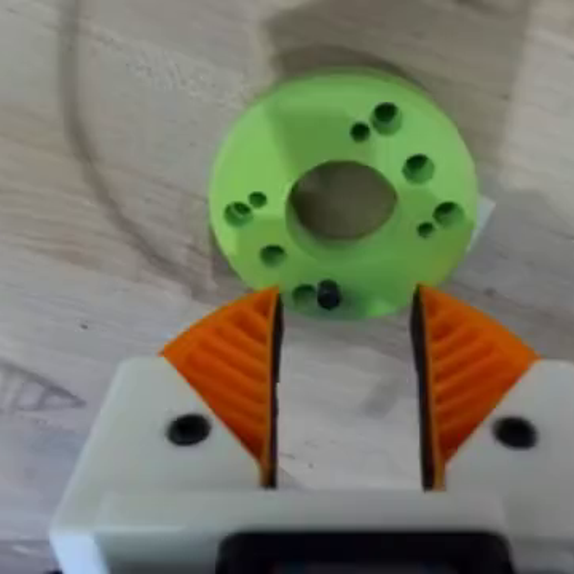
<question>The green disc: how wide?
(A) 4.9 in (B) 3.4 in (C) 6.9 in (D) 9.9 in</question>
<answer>B</answer>
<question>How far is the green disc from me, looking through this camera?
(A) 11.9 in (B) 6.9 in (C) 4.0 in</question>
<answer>B</answer>
